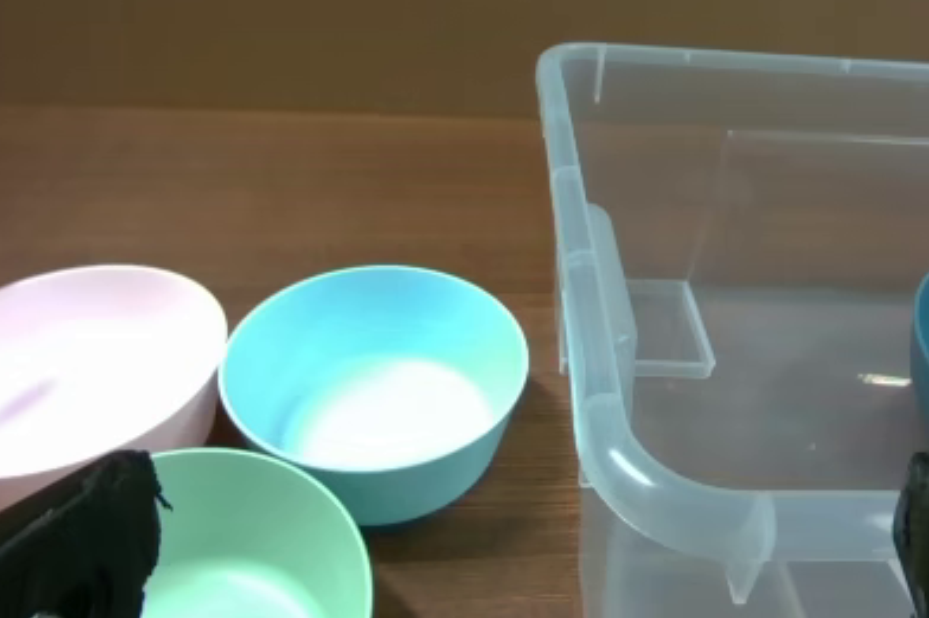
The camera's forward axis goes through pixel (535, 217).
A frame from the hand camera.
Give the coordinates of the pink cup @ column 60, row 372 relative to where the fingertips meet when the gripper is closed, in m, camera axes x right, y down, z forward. (-0.206, 0.034, 0.240)
